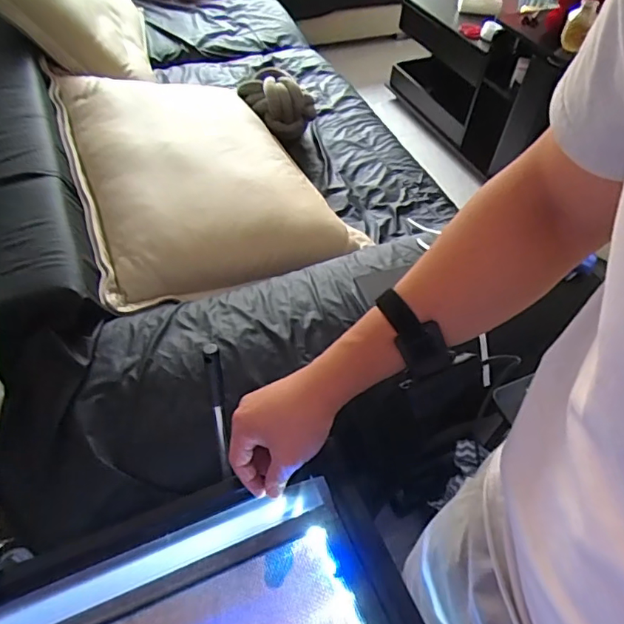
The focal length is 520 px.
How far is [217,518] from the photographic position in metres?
0.469

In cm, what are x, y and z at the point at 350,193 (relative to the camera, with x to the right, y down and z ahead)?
(11.0, -34.2, 149.1)

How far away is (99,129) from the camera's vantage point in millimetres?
1279

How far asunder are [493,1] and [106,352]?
7.587ft

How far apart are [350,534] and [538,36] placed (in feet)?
6.562

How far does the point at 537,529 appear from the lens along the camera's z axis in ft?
0.993

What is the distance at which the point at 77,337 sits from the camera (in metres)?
0.836

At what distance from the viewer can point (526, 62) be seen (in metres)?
1.910

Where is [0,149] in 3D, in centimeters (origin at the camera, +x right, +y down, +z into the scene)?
(-64.3, -33.5, 106.7)

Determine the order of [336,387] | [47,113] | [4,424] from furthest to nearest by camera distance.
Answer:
[47,113], [4,424], [336,387]

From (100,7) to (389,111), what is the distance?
1366mm

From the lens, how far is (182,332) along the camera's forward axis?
888 mm

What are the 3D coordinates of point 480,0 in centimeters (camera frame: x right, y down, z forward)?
(74.5, -138.0, 229.2)

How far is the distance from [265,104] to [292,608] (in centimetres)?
133.4

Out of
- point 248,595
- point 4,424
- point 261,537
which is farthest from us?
point 4,424

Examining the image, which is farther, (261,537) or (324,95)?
(324,95)

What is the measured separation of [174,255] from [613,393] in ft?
3.005

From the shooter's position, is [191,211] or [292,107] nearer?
[191,211]

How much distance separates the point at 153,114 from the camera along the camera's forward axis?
133.8 cm

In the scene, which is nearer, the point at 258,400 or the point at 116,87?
the point at 258,400

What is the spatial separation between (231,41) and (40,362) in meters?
1.735

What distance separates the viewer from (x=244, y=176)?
3.967ft

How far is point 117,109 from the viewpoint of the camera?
1.334 m
